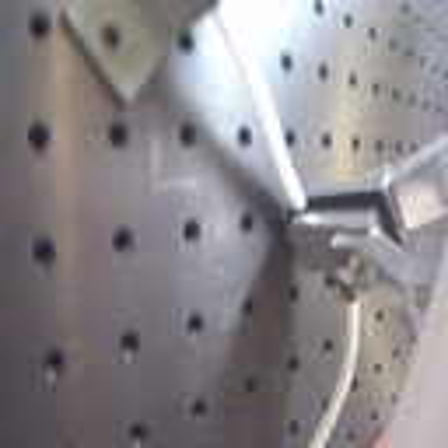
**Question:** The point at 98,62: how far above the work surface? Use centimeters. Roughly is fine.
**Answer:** 0 cm

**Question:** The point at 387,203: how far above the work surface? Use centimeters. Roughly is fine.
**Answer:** 5 cm

